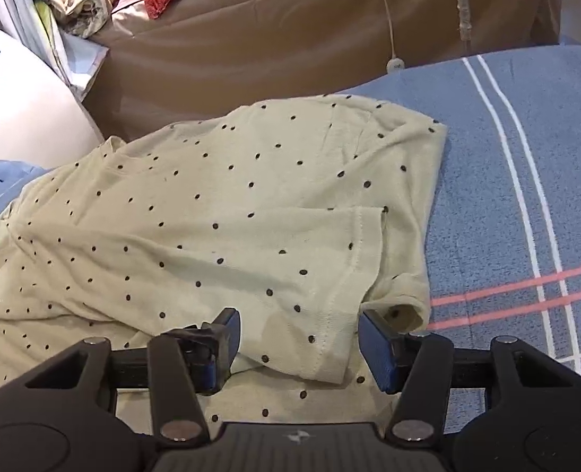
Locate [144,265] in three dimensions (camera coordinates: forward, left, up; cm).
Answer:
(28.2, 10.9, -2.3)

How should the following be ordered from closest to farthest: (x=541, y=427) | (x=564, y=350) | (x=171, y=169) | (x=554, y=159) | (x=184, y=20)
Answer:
(x=541, y=427)
(x=564, y=350)
(x=554, y=159)
(x=171, y=169)
(x=184, y=20)

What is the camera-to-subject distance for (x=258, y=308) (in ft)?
0.708

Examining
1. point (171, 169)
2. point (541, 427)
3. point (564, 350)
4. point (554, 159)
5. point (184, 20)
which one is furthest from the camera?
point (184, 20)

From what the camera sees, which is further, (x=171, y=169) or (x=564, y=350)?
(x=171, y=169)

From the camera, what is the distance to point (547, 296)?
0.167m

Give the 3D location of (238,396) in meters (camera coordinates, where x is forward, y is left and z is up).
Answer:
(0.195, 0.028, -0.085)

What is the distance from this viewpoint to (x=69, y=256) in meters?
0.321

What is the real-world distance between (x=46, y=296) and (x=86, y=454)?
324mm

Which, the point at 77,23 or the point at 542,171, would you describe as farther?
the point at 77,23

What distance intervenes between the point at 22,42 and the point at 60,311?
937 millimetres

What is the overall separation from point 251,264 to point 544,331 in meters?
0.168

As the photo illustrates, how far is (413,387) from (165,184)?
28.8cm

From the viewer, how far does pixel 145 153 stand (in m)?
0.355

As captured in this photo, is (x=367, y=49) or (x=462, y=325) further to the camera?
(x=367, y=49)

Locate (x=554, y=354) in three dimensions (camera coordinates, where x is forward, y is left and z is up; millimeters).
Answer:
(152, -125, -58)

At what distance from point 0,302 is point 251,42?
0.798m

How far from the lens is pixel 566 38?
3.593 ft

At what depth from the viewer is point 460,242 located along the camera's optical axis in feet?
0.661

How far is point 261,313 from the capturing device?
21.3 centimetres

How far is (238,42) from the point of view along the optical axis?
880 mm

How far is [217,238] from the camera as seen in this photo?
26.2cm

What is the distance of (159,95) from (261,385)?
1036 millimetres
